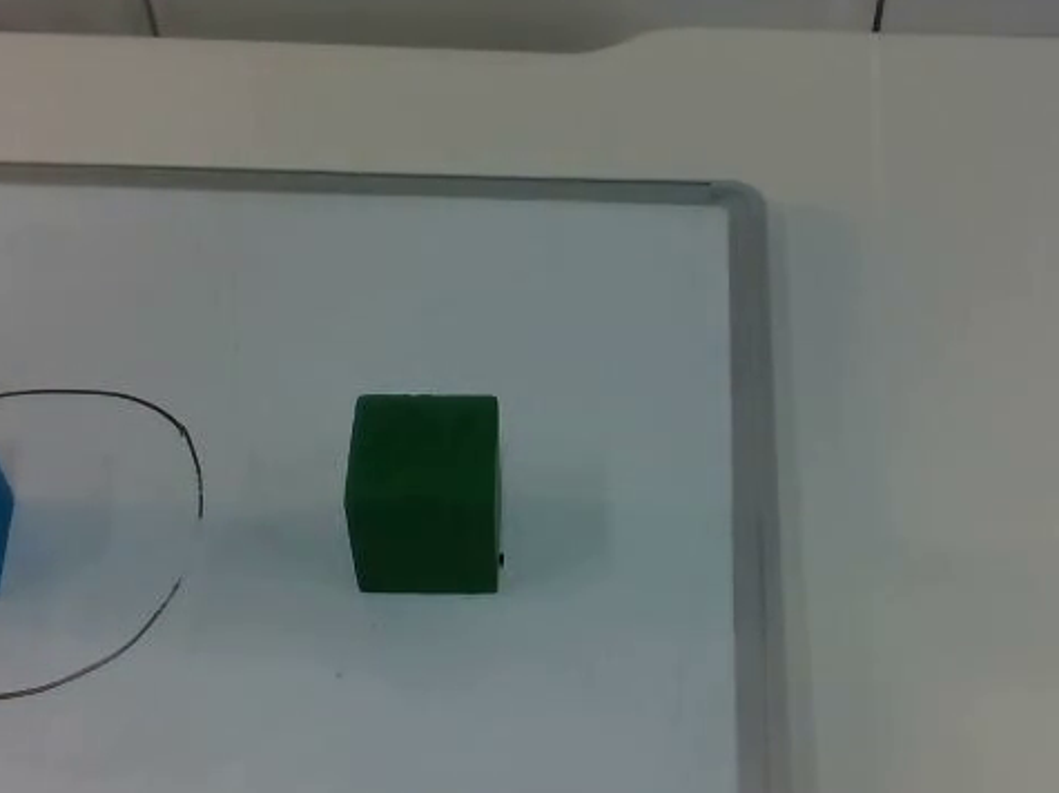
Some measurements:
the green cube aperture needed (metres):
0.05
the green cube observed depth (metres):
0.44
